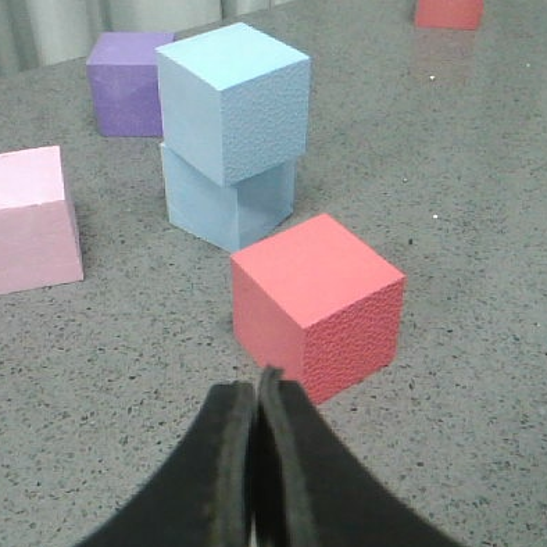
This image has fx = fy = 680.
Operator: Determine the physical width of the smooth blue block near (235, 85).
Robot: 8.2cm
Operator: Which of the two, the smooth blue block near (235, 85) or the purple cube near (121, 64), is further from the camera?
Robot: the purple cube
Operator: Using depth, how far is the smooth blue block near (235, 85) from the purple cube near (121, 64)?
Robot: 19.3cm
